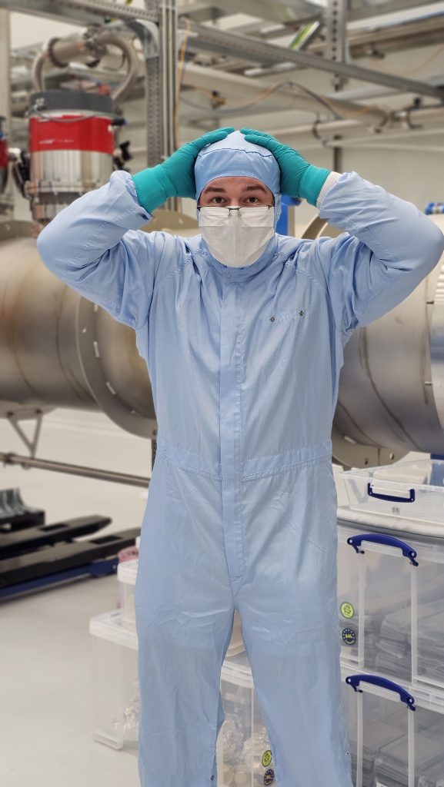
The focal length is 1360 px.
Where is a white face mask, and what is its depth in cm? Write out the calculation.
Location: (236, 232)
Opposite edges: (201, 232), (274, 233)
Size in pixels = sqrt((274 - 201)^2 + (233 - 232)^2) = 73 px
Physical size: about 14.4 cm
Distance from the camera = focal length * physical size / size in pixels = 1360 * 14.4 / 73 = 268.3 cm
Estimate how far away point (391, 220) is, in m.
2.62
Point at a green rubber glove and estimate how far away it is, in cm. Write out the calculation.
Location: (173, 173)
Opposite edges: (139, 203), (232, 127)
Size in pixels = sqrt((232 - 139)^2 + (203 - 127)^2) = 120 px
Physical size: about 24.1 cm
Distance from the camera = focal length * physical size / size in pixels = 1360 * 24.1 / 120 = 273.1 cm
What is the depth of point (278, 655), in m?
2.70
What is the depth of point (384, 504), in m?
3.09
